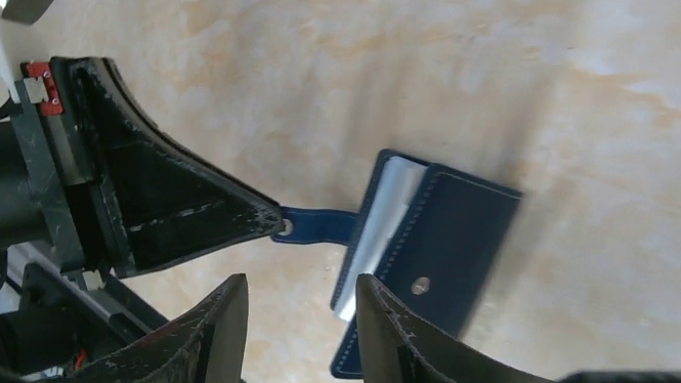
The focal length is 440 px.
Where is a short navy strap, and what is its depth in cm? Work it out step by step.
Location: (314, 225)
Endpoints: (313, 242), (315, 210)
Apparent span = √((315 - 313)² + (242 - 210)²) = 32 px
Actual span ≈ 1.9 cm
Depth = focal length · actual span / apparent span = 440 · 1.9 / 32 = 26.1 cm
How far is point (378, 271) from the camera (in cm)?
18.8
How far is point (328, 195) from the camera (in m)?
0.28
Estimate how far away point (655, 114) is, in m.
0.19
